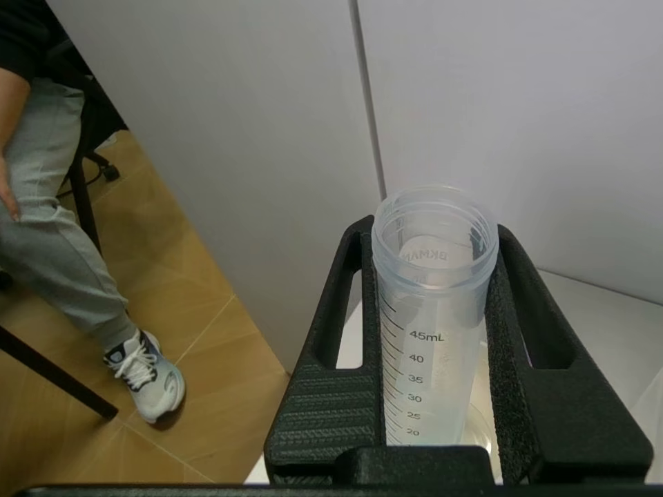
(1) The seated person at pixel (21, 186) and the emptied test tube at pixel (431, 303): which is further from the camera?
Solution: the seated person
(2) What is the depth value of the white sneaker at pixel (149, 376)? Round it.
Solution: 1.18 metres
